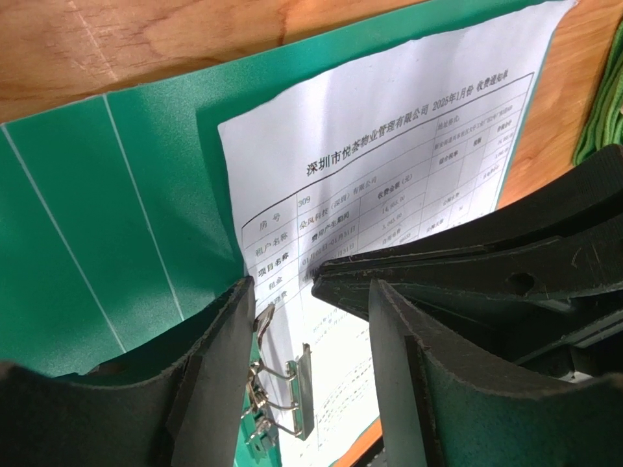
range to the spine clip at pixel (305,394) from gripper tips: 10cm
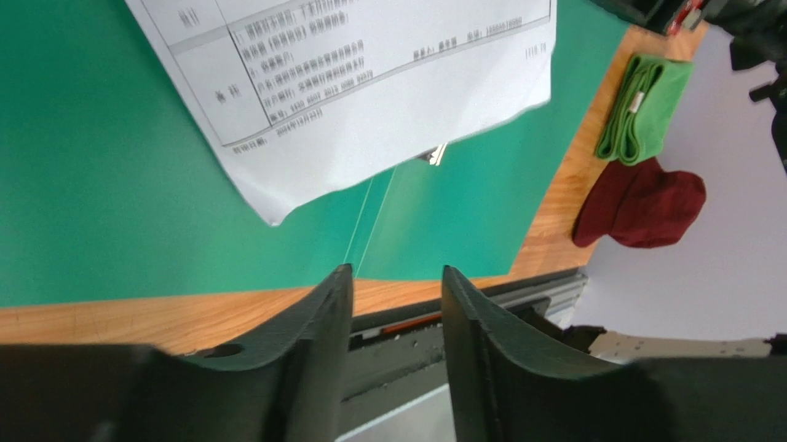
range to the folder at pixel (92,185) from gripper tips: 15cm
